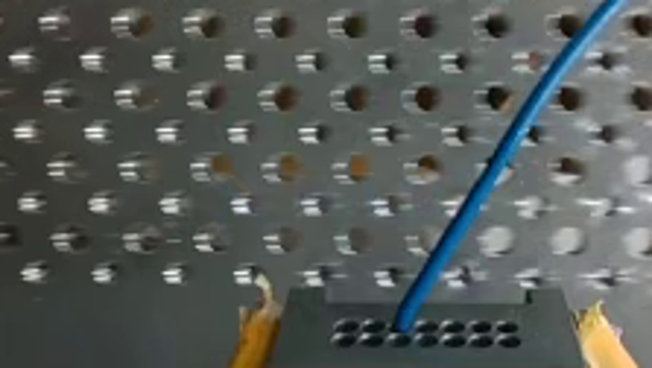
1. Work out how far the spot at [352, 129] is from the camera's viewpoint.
245 mm
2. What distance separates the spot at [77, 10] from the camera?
255 mm
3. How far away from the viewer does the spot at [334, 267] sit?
247 mm
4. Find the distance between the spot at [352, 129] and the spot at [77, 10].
83 mm
